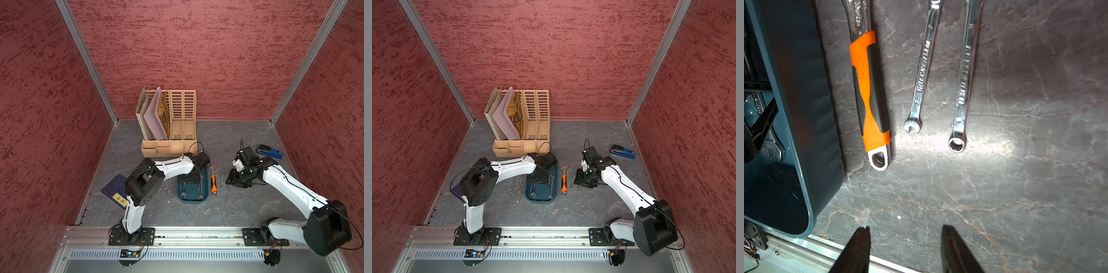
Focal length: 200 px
To center on the orange-handled adjustable wrench seen at column 868, row 91, the arm must translate left.
The forward offset of the orange-handled adjustable wrench seen at column 868, row 91 from the gripper's fingertips along the tool axis is 102 millimeters.
